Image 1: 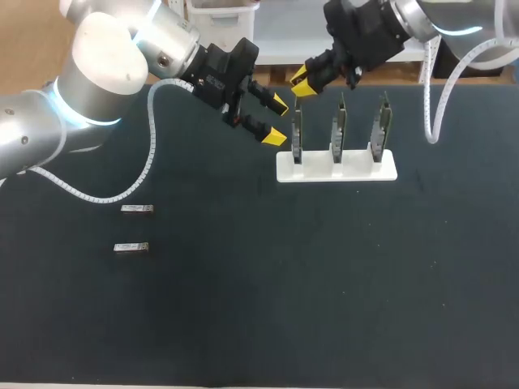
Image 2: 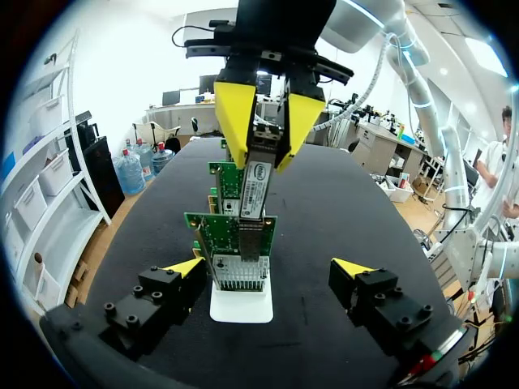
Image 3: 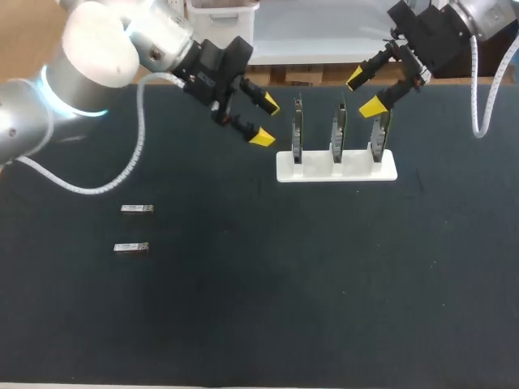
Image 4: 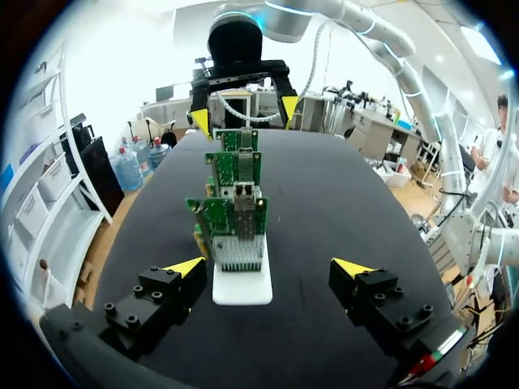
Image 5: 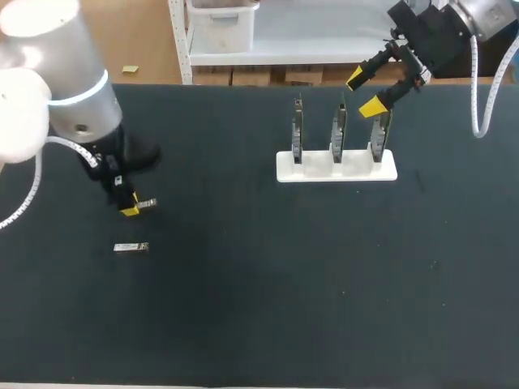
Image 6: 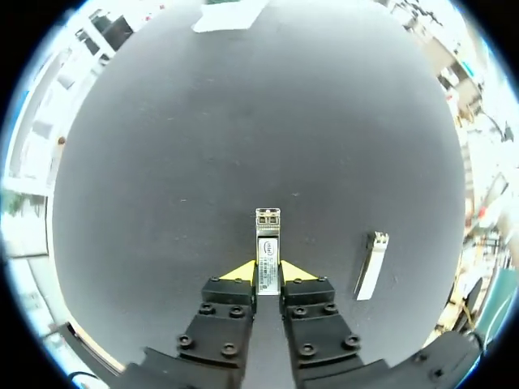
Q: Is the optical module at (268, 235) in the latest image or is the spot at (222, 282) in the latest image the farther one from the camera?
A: optical module at (268, 235) in the latest image
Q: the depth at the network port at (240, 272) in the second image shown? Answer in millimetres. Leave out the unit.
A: 153
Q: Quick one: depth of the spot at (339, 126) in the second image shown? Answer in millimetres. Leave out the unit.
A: 2181
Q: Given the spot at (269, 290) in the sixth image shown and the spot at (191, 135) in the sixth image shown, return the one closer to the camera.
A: spot at (269, 290) in the sixth image shown
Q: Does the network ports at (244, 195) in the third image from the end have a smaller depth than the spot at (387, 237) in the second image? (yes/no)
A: yes
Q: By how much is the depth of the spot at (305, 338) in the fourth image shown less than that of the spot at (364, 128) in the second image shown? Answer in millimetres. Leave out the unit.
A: 1533
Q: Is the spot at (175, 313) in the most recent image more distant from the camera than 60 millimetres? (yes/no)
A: yes
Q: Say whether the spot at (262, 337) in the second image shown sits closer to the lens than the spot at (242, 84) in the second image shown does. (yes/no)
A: no
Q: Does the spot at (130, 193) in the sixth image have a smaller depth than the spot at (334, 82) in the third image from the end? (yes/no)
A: yes
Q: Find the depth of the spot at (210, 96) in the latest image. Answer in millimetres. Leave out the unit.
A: 125
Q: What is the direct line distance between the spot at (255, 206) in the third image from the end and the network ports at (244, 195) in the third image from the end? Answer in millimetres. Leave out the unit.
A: 16
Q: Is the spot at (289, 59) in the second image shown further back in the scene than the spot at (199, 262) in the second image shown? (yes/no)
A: yes
